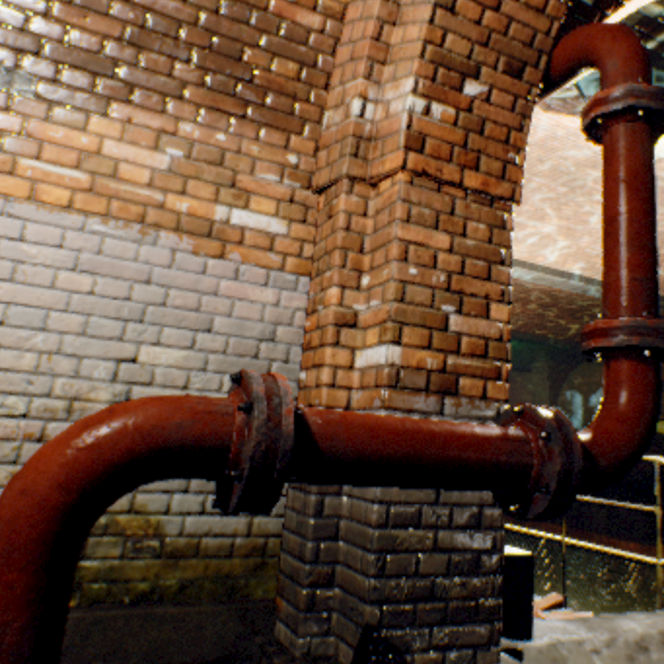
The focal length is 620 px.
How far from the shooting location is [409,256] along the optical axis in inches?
109

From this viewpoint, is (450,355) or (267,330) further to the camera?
(267,330)

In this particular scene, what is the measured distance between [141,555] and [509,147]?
100 inches

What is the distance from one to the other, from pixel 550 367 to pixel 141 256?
20.6 metres

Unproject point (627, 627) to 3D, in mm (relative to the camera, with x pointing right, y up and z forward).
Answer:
(1817, -1793, 3750)

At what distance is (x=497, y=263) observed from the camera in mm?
2950

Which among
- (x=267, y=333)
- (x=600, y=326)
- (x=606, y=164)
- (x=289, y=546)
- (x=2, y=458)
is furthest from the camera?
(x=267, y=333)

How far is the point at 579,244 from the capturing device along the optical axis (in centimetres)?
963

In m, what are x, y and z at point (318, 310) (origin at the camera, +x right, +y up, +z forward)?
(-0.05, 0.11, 3.07)

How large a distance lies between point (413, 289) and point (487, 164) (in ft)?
2.52

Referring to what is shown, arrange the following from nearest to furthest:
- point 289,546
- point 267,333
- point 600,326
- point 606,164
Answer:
point 600,326 < point 606,164 < point 289,546 < point 267,333

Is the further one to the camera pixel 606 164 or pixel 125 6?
pixel 125 6

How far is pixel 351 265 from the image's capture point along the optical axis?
2.97 m

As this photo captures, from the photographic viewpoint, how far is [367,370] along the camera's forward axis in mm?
2820

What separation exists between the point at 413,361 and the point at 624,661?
2.20 metres

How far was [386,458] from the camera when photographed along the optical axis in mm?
1842

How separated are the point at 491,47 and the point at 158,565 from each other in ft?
9.29

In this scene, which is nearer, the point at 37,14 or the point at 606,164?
the point at 606,164

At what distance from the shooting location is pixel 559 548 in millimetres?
18493

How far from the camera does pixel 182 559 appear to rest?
2941 mm

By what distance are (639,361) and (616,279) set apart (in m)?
0.34

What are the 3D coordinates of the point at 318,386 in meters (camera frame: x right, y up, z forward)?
(-0.05, -0.24, 2.91)

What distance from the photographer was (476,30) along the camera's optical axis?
9.22ft
